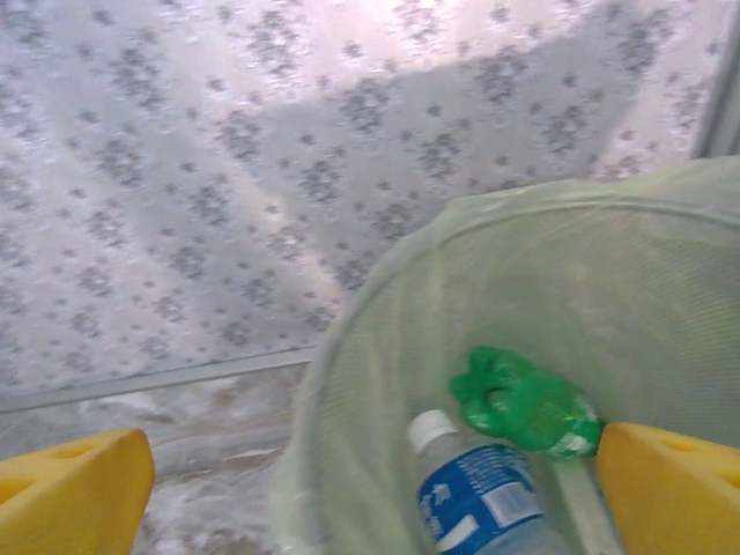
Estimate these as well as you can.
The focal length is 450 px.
Prompt: If you stretched a string from the spot at pixel x=724, y=209 straight to the bin at x=359, y=380, how long would it be, in meters?
Response: approx 0.205 meters

Prompt: What's the distance from my viewpoint to the bin at x=359, y=380, in meters?
Response: 0.228 meters or so.

Prompt: Is the spot at pixel x=177, y=372 further back in the scene than the crushed green bottle at x=523, y=407? Answer yes or no.
Response: Yes.

Prompt: The spot at pixel x=47, y=246 is how far from the camera, in meters?
Response: I'd say 0.475 meters.

Prompt: What's the distance between the spot at pixel x=416, y=105 and the crushed green bottle at x=523, y=407, in meters?
Response: That's roughly 0.260 meters.

Prompt: Report the point-to-point distance between the spot at pixel x=47, y=246 and the spot at pixel x=421, y=294. (in meters)
Response: 0.431 meters or so.

Prompt: The spot at pixel x=177, y=372 from the spot at pixel x=140, y=254, distance, in meters?
Response: About 0.201 meters, straight-line.

Prompt: For this image, is the spot at pixel x=724, y=209 less than 0.11 meters away from the camera? Answer yes or no.
Response: No.

